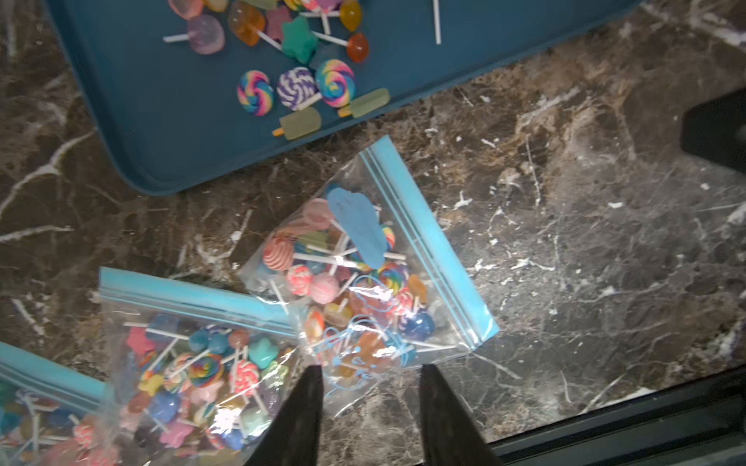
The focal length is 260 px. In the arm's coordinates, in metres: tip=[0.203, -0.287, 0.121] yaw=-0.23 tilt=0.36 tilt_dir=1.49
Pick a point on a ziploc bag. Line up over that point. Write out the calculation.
Ziploc bag: pixel (361, 269)
Going straight down, the gripper lands at: (376, 295)
Error right in the picture ≈ -0.010 m
Error up in the picture ≈ 0.018 m
Picture right, in the arm's axes = (cos(yaw), sin(yaw)) = (cos(-0.23), sin(-0.23)) = (0.974, -0.228)
Picture up, in the arm's axes = (-sin(yaw), cos(yaw)) = (0.228, 0.974)
Move = error right · picture right + error up · picture up = -0.010 · (0.974, -0.228) + 0.018 · (0.228, 0.974) = (-0.006, 0.020) m
Goal = tip + move = (0.203, -0.287) + (-0.006, 0.020) = (0.197, -0.267) m
Distance to move = √((-0.006)² + 0.020²) = 0.021 m
Lined up before moving (within 0.02 m)? 0.021 ≥ 0.02, so no
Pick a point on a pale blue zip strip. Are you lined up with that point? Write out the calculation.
Pale blue zip strip: pixel (382, 154)
Going straight down, the gripper lands at: (376, 295)
Error right in the picture ≈ 0.004 m
Error up in the picture ≈ 0.092 m
Picture right, in the arm's axes = (cos(yaw), sin(yaw)) = (cos(-0.23), sin(-0.23)) = (0.974, -0.228)
Picture up, in the arm's axes = (-sin(yaw), cos(yaw)) = (0.228, 0.974)
Move = error right · picture right + error up · picture up = 0.004 · (0.974, -0.228) + 0.092 · (0.228, 0.974) = (0.025, 0.089) m
Goal = tip + move = (0.203, -0.287) + (0.025, 0.089) = (0.228, -0.198) m
Distance to move = √(0.025² + 0.089²) = 0.092 m
Lined up (within 0.02 m)? 0.092 ≥ 0.02, so no
